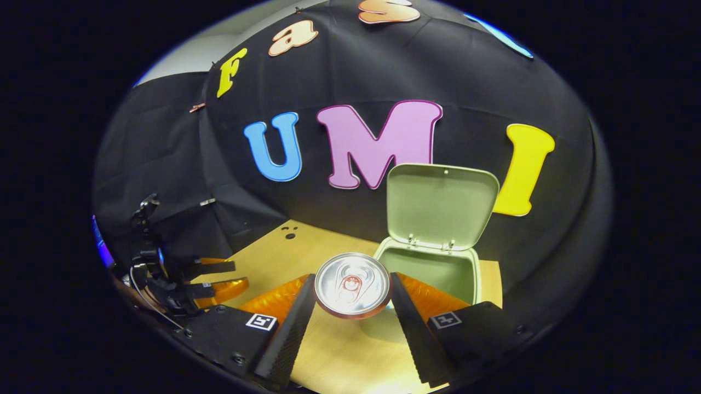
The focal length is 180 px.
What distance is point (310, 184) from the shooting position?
2.273 feet

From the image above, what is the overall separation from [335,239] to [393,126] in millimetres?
640

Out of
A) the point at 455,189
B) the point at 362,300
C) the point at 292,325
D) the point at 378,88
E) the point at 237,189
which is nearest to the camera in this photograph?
the point at 292,325

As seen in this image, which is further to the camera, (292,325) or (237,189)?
(237,189)

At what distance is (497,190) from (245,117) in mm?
882

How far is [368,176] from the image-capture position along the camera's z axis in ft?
1.772

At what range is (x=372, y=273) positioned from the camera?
0.418 feet

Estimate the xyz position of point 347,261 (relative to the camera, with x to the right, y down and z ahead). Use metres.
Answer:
(-0.003, 0.052, 0.134)

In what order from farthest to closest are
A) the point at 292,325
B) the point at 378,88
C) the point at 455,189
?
the point at 378,88 → the point at 455,189 → the point at 292,325

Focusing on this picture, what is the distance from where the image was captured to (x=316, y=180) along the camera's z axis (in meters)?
0.661

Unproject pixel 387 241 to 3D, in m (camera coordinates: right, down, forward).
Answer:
(0.078, 0.090, 0.370)

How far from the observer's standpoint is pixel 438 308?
80mm

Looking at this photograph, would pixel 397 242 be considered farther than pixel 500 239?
No

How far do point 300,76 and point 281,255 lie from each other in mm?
830

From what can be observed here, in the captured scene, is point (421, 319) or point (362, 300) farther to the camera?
point (362, 300)

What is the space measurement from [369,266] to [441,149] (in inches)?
15.60

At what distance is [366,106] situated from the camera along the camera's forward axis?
0.407 meters

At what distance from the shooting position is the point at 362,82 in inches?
14.50

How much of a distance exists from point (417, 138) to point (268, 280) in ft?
2.489

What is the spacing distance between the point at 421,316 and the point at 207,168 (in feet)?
3.910

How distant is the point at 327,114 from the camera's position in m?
0.467

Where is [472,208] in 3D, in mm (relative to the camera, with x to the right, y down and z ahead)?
(208, 9, 252)

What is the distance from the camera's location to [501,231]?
42.0 centimetres
